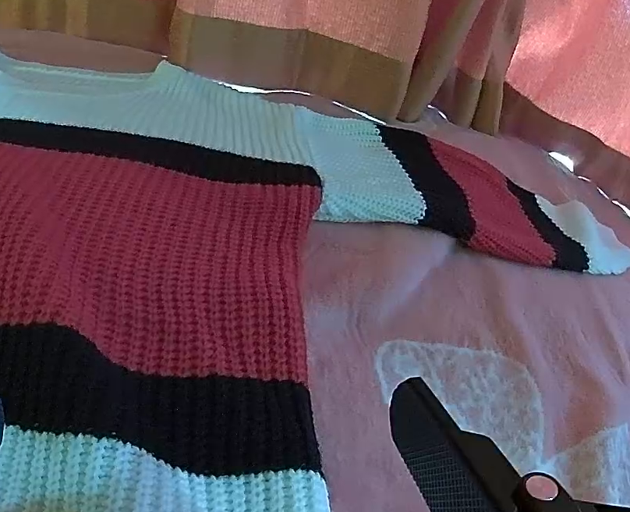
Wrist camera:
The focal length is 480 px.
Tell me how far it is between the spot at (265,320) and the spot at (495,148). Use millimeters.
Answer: 456 mm
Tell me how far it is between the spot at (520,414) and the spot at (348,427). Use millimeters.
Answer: 102 mm
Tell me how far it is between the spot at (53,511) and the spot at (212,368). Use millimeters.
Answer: 79 mm
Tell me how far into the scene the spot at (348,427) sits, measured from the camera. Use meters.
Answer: 0.194 m
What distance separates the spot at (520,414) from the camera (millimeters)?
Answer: 229 mm
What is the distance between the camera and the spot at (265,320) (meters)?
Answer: 0.200 m
